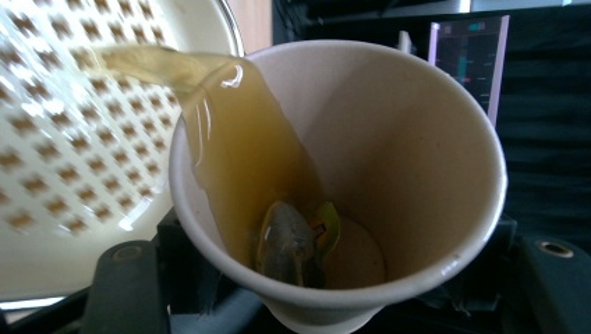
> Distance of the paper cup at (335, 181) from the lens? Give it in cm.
It's 14.2 cm away.
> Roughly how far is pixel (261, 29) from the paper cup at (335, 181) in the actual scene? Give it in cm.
~35.4 cm
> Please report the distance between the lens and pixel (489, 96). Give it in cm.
Depth: 162.5 cm.
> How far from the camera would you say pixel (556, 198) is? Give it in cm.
Roughly 170.1 cm from the viewpoint.
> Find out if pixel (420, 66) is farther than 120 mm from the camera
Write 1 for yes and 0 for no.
0
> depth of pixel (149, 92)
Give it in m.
0.147 m or so.
